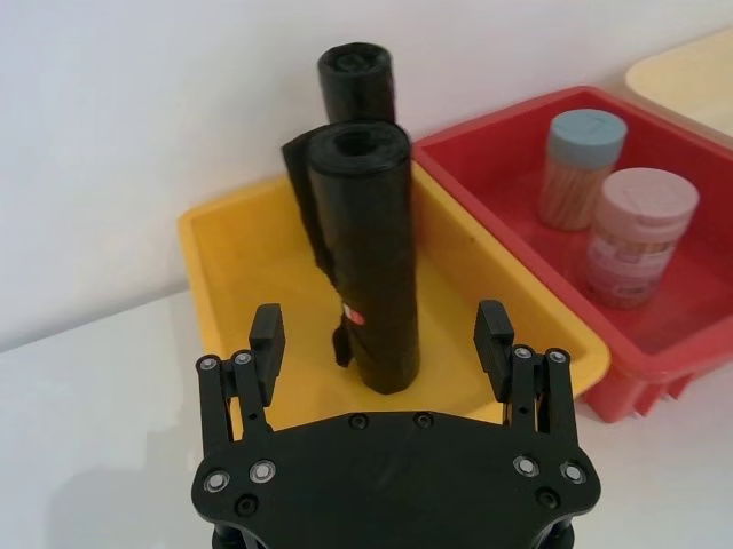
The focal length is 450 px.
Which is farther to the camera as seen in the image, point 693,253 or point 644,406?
point 693,253

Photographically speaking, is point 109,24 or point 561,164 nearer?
point 109,24

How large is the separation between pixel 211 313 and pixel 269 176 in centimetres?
14.4

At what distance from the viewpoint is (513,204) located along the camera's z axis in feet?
1.332

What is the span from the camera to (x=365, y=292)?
225 millimetres

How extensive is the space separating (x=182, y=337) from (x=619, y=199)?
320 millimetres

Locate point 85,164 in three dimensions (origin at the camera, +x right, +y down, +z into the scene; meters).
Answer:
(-0.193, -0.077, 0.308)

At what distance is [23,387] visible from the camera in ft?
1.069

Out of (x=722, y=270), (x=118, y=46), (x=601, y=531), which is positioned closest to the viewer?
(x=601, y=531)

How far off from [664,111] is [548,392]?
325mm

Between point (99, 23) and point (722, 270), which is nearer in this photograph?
point (99, 23)

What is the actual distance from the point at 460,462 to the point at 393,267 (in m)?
0.122

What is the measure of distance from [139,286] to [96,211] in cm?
7.7

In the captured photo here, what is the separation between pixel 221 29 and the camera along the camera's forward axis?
0.283 meters

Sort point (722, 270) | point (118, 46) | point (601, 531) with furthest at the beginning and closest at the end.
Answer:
1. point (722, 270)
2. point (118, 46)
3. point (601, 531)

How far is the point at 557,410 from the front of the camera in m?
0.133

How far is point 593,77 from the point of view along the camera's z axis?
41.1cm

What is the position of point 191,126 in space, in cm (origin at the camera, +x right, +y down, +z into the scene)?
(-12.3, -10.6, 31.8)

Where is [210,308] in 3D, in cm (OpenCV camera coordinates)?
(-9.4, 1.9, 27.3)

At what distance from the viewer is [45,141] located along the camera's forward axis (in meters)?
0.289

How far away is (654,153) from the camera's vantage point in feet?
1.152

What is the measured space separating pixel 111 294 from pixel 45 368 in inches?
2.91

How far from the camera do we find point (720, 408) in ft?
0.879
